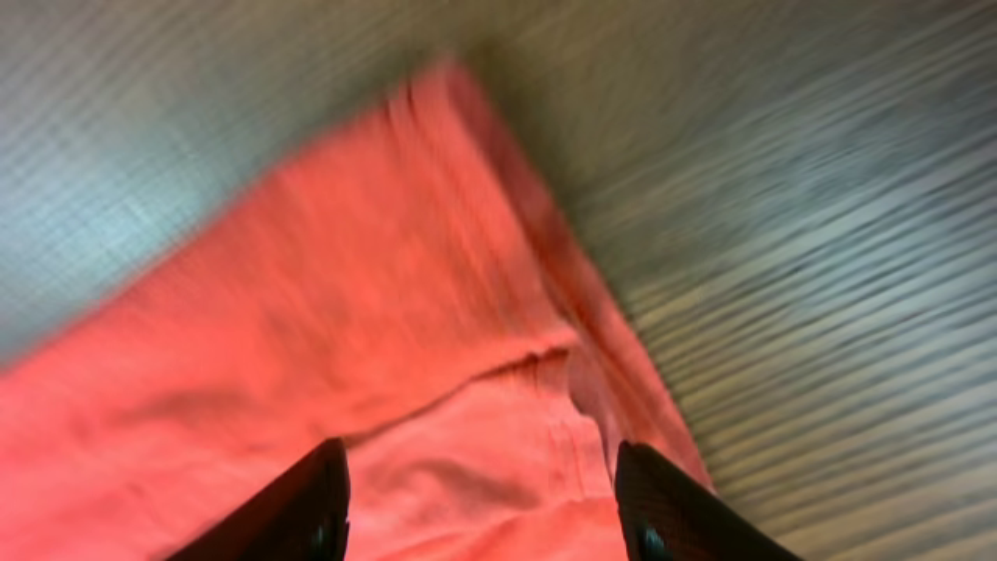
Is the red fabric @ (382, 310) right of the gripper or left of it? Answer: I'm going with left.
Is the red fabric @ (382, 310) still farther away than 3 cm along the line the tool tip is pointing? Answer: yes
